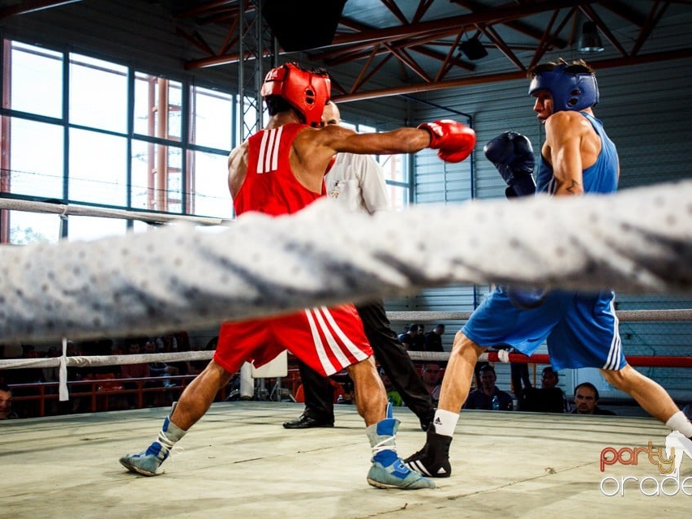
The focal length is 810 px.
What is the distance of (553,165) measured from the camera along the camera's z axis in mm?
2339

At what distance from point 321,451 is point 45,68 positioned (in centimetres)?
881

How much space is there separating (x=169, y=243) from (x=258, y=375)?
13.0 feet

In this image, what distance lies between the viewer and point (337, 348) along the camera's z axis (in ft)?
7.38

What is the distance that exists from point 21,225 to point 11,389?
3.29 m

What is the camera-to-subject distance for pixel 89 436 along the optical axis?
11.8ft

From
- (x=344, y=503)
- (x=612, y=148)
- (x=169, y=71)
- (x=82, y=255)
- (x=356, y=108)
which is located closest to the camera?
(x=82, y=255)

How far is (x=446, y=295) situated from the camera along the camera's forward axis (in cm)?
1517

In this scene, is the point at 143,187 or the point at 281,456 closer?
the point at 281,456

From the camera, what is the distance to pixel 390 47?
12.9 m

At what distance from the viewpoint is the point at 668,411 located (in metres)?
2.41

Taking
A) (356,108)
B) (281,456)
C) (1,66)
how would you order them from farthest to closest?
(356,108)
(1,66)
(281,456)

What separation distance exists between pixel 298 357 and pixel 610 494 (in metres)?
0.91

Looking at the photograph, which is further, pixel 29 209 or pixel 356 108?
pixel 356 108

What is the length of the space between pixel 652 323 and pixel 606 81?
434cm

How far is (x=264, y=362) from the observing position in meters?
2.43

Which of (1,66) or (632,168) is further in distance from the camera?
(632,168)

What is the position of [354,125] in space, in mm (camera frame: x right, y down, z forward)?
(149, -2466, 14843)

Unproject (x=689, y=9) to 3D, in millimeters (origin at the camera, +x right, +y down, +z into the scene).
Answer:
(5450, -3975, 12795)

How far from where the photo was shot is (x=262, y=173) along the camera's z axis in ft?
7.70

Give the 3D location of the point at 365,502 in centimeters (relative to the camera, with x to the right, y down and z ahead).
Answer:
(5, 63, 210)

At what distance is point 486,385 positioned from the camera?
21.2 ft

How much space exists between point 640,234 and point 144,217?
144 inches
